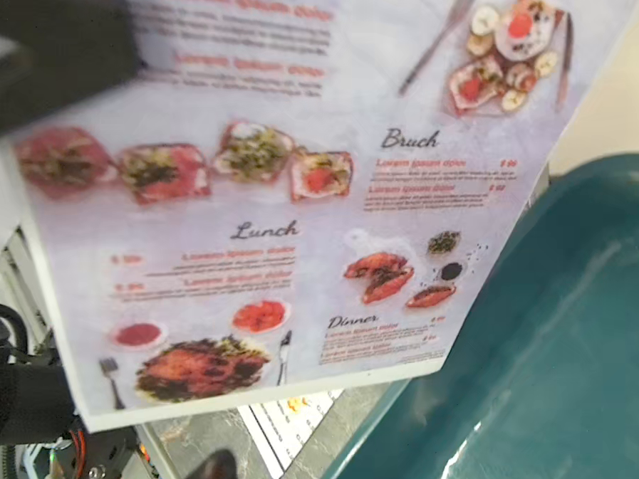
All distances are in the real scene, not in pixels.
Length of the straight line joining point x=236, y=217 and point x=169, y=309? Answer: about 3.7 centimeters
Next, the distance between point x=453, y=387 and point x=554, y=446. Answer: about 6.1 centimeters
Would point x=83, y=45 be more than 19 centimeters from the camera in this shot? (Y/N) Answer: N
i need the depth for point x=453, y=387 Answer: about 25.7 centimeters
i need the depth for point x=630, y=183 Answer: about 20.4 centimeters
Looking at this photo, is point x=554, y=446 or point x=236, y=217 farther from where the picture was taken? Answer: point x=554, y=446
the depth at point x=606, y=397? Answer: about 22.5 centimeters
